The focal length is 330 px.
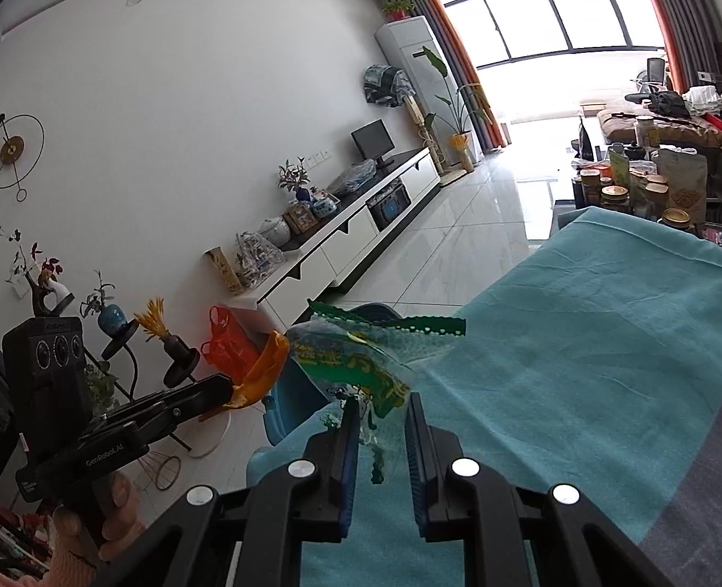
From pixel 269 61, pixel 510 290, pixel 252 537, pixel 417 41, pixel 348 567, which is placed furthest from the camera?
pixel 417 41

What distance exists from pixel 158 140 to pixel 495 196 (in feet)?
7.54

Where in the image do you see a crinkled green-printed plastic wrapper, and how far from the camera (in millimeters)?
(361, 362), 114 millimeters

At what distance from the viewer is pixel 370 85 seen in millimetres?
2601

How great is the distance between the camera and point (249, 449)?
4.265 feet

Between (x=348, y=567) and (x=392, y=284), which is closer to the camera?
(x=348, y=567)

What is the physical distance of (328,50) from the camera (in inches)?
90.13

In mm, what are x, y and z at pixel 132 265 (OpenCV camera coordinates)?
(-1170, -174, 1405)

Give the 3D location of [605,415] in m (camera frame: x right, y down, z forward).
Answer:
(0.142, 0.068, 0.144)

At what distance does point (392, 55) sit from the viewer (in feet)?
8.95

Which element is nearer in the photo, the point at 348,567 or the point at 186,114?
the point at 348,567

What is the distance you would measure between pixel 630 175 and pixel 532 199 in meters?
1.40

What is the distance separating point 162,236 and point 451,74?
2.94m

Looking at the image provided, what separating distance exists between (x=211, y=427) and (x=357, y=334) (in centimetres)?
174.6

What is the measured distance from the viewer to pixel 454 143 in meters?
2.92

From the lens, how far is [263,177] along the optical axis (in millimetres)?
1956

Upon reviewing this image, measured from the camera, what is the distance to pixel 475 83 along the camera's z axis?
2.83 metres

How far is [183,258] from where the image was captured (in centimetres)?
160.6
